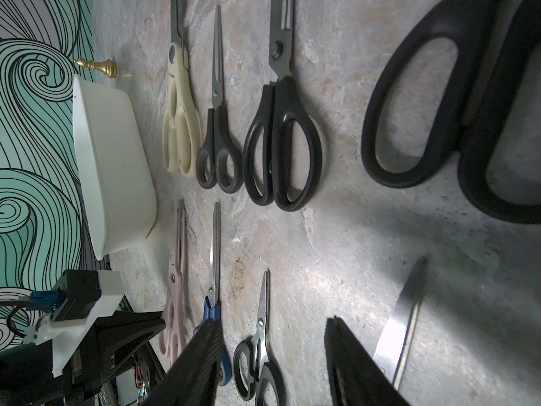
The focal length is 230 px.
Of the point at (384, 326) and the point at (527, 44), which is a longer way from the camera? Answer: the point at (384, 326)
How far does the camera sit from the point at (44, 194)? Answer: 22.0 inches
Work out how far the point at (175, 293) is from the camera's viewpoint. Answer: 11.6 inches
